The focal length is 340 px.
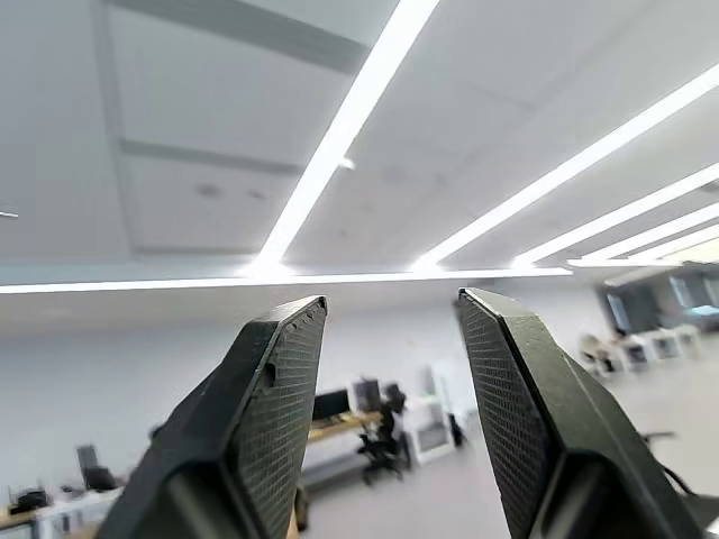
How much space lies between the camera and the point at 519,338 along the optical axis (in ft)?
0.219

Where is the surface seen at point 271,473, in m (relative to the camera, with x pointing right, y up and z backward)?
(-0.019, -0.035, -0.065)

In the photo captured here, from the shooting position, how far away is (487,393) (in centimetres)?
7.7

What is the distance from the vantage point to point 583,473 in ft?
0.167

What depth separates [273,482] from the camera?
0.066m

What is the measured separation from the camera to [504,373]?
67 millimetres

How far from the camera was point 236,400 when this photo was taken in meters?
0.058

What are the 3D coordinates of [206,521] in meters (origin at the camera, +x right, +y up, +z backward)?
(-0.026, -0.036, -0.053)

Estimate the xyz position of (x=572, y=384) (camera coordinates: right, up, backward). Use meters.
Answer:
(0.034, -0.017, -0.058)

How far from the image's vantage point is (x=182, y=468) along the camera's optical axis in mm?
50

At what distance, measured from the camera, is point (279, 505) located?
2.68 inches

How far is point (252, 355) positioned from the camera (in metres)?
0.065
